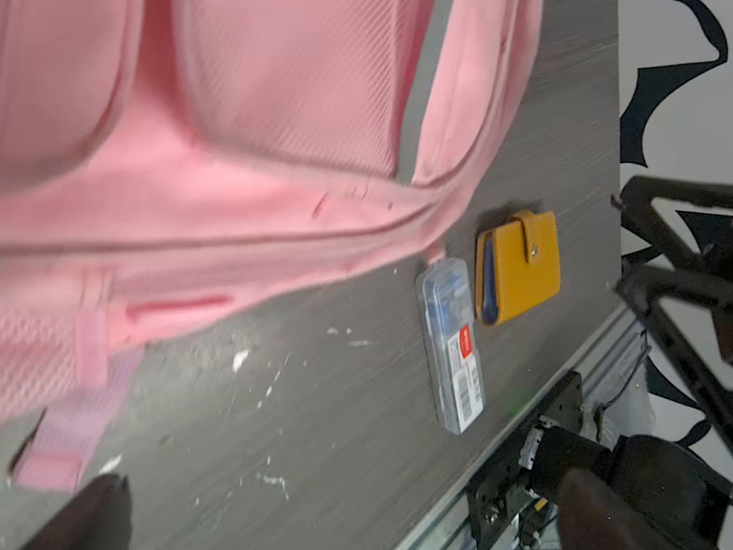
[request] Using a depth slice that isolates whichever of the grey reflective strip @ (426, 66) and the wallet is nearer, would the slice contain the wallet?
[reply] No.
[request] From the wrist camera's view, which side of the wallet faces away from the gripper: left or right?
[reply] Right.
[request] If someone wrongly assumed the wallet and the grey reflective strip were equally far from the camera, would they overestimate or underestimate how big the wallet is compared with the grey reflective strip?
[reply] Underestimate.
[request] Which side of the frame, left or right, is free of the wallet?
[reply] Left.
